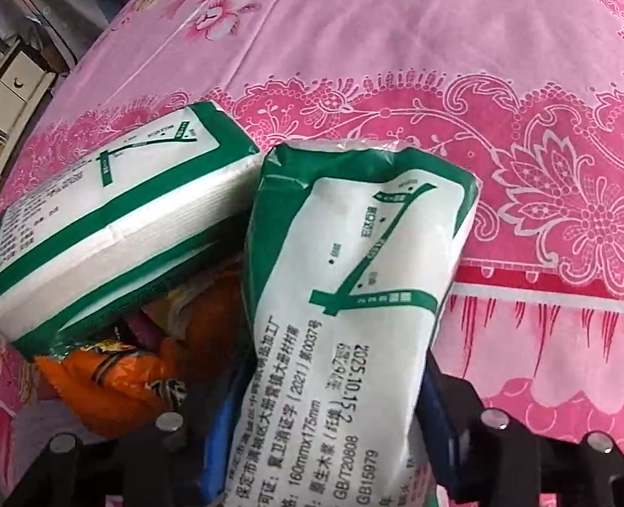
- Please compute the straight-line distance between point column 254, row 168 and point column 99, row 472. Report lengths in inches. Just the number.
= 5.0
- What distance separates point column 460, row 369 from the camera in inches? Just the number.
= 5.5
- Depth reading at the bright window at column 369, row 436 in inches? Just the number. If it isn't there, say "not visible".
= not visible
